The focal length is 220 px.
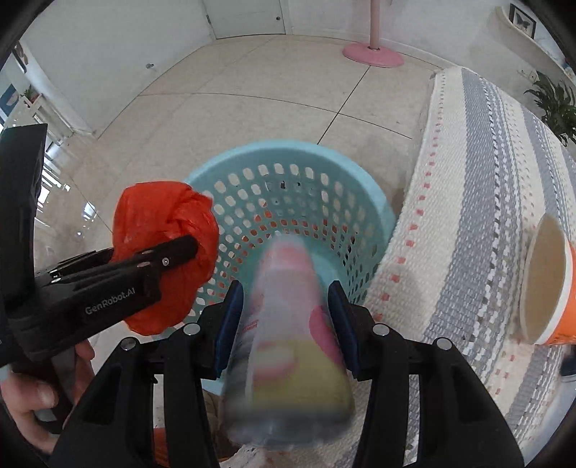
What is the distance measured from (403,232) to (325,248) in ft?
0.669

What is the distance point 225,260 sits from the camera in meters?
0.322

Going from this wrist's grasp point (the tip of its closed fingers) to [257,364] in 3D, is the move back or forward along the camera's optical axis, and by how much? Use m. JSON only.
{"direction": "back", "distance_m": 0.059}

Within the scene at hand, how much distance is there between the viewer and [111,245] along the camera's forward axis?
0.656m

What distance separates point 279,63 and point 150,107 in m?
0.816

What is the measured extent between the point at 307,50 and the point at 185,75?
82.9cm

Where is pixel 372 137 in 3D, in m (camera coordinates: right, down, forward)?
(0.285, -0.324, 0.656)

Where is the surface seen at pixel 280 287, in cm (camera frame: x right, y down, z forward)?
(-0.4, 2.7, 10.9)

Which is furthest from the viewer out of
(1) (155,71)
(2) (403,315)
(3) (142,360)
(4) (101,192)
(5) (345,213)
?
(1) (155,71)

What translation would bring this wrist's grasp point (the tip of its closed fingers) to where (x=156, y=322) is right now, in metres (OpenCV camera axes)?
(-0.096, 0.027, 0.002)

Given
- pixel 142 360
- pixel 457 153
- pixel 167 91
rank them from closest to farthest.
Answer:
pixel 142 360 → pixel 457 153 → pixel 167 91

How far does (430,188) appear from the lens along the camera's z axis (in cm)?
13.8

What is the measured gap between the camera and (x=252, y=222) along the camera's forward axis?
34.6 cm

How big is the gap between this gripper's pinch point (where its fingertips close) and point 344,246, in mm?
171

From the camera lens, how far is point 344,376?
0.070 metres

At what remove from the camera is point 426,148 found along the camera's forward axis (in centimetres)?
15.7

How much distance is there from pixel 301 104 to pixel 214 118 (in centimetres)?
36.5

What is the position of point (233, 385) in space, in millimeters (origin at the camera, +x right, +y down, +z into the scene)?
(-20, 55, 66)

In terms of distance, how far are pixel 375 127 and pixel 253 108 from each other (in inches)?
19.03

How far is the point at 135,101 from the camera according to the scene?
113.2 cm

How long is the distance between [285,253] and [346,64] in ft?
3.926

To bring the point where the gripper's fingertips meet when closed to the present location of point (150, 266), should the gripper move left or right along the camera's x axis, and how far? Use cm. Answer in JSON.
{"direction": "left", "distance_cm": 8.3}

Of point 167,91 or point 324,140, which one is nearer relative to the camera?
point 324,140

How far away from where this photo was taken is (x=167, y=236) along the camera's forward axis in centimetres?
14.3

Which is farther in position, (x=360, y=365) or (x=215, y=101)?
(x=215, y=101)

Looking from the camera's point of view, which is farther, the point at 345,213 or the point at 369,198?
the point at 345,213

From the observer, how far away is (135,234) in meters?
0.132
